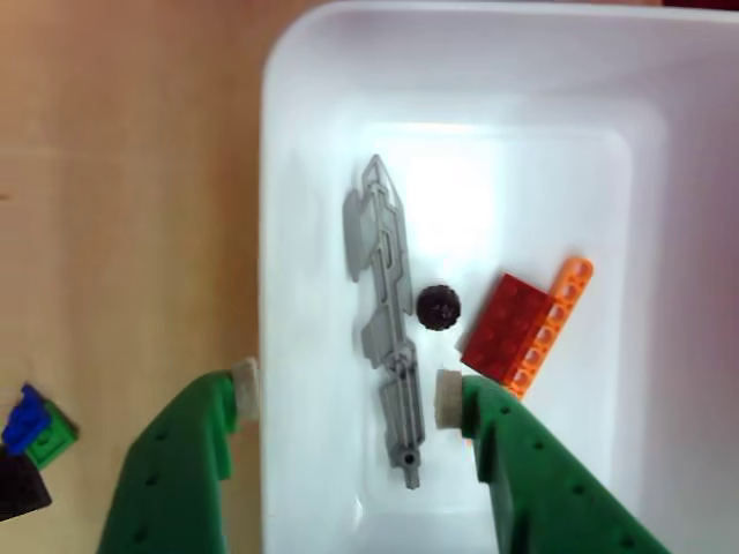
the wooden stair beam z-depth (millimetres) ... not in frame
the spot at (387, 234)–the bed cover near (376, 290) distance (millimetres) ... not found
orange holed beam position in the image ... (553, 324)
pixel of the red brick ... (505, 328)
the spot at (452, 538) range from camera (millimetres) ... 209
